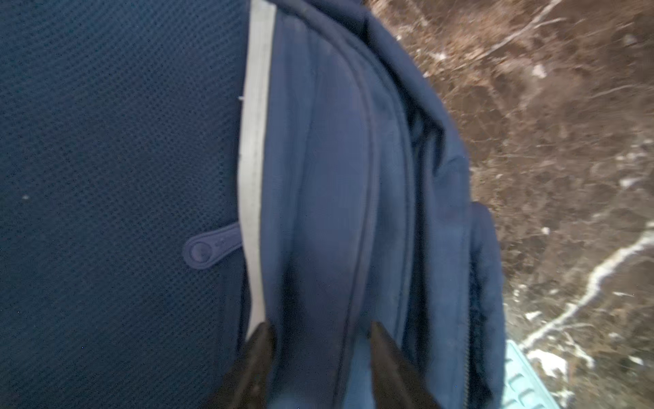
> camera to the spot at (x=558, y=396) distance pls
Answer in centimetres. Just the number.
16.7
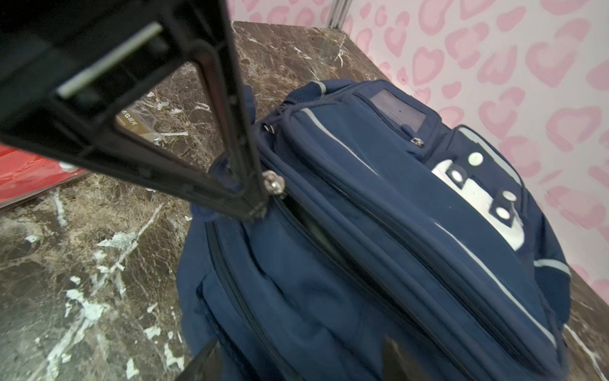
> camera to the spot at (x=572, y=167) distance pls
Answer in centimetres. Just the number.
39.4
